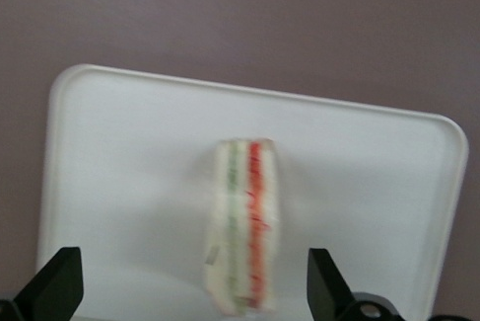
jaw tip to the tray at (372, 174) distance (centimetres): 25
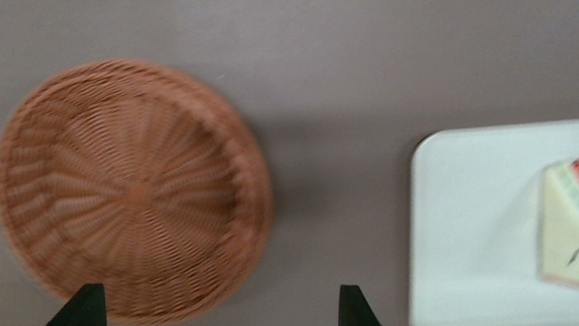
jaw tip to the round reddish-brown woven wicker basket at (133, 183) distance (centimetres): 32
